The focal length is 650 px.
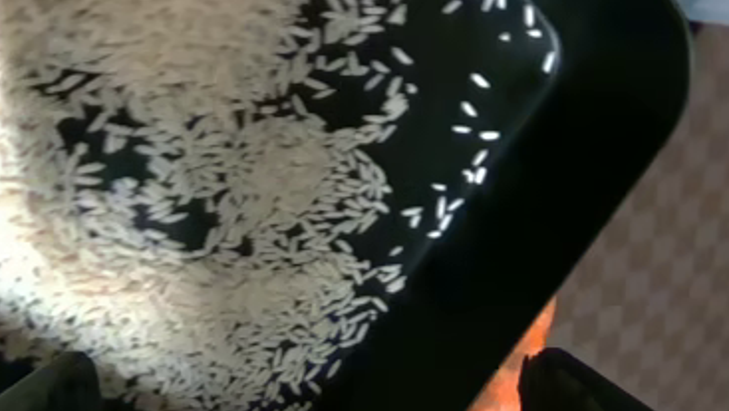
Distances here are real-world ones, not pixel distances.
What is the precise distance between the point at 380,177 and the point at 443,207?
2.7 centimetres

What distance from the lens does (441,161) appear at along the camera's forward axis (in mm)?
201

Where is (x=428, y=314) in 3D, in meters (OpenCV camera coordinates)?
(0.019, 0.033, 0.203)

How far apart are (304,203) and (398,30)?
0.055 meters

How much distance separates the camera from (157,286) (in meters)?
0.169

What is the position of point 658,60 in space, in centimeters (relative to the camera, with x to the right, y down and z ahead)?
(8.1, -4.1, 18.4)

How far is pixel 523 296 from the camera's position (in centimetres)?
18.8

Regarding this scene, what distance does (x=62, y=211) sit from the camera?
0.152 m

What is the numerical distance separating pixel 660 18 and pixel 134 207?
0.146 meters

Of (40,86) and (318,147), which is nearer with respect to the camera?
(40,86)

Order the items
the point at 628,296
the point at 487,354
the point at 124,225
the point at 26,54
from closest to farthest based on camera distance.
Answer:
the point at 26,54, the point at 124,225, the point at 487,354, the point at 628,296

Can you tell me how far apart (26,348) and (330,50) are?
0.110 meters

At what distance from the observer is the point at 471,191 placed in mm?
210

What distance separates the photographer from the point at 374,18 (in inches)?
6.85

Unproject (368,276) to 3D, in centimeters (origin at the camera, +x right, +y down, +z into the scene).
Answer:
(0.1, 2.2, 20.3)

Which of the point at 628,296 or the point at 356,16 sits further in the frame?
the point at 628,296

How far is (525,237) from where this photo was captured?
0.196 m

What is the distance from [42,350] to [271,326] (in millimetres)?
62

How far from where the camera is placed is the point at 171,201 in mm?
165

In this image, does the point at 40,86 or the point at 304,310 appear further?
the point at 304,310

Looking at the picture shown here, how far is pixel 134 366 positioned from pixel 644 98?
163 millimetres

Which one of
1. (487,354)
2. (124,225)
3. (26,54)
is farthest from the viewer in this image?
(487,354)

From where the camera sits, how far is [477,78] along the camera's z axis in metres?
0.197
